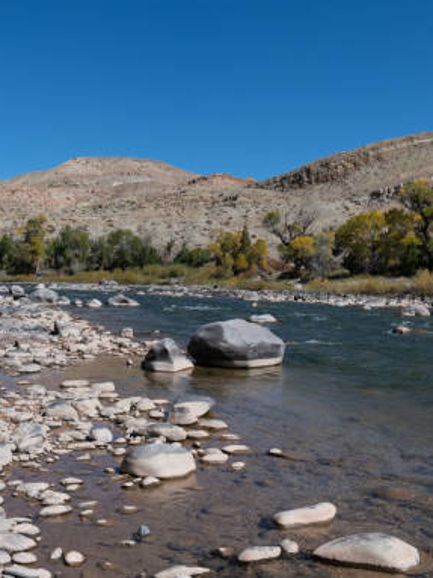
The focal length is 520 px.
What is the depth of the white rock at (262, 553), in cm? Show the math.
Edges: (237, 557), (282, 550)
Actual size ≈ 30.6 cm
Size in the image = sqrt((282 - 237)^2 + (557 - 550)^2) = 46 px
Distance = focal length * actual size / size in the image = 520 * 30.6 / 46 = 345.9 cm
